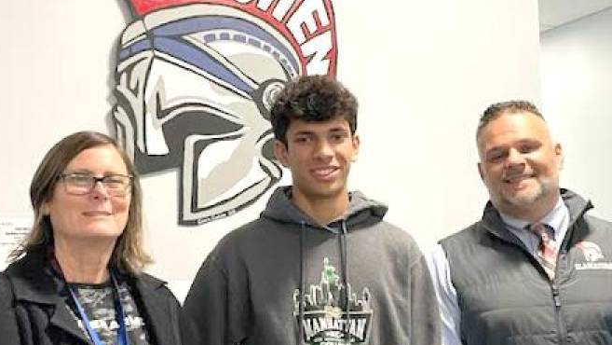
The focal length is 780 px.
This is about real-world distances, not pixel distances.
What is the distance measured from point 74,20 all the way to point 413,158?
123 cm

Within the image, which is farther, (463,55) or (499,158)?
(463,55)

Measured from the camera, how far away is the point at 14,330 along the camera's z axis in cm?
155

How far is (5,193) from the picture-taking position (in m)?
2.21

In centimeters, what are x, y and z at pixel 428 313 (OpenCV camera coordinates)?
(31, 35, 194)

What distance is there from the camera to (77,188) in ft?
5.50

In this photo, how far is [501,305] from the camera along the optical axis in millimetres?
2011

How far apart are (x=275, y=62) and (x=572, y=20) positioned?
3.30 m

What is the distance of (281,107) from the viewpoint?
195 cm

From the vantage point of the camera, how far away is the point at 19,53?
2.26m

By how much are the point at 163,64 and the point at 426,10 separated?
1023mm

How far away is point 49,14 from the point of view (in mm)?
2307

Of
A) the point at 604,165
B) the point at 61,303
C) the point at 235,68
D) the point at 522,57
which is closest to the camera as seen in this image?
the point at 61,303

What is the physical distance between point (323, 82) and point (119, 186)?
0.58 meters

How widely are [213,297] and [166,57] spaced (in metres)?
0.87

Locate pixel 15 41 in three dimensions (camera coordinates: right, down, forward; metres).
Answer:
(-0.85, -0.38, 2.26)

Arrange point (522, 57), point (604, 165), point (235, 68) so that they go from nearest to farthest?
point (235, 68) → point (522, 57) → point (604, 165)

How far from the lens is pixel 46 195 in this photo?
1693 millimetres

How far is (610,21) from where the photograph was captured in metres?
4.93

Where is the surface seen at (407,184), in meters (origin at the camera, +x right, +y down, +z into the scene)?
(0.36, 0.04, 2.74)

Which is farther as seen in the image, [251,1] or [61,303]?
[251,1]

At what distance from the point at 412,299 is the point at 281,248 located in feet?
1.15

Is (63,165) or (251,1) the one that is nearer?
(63,165)
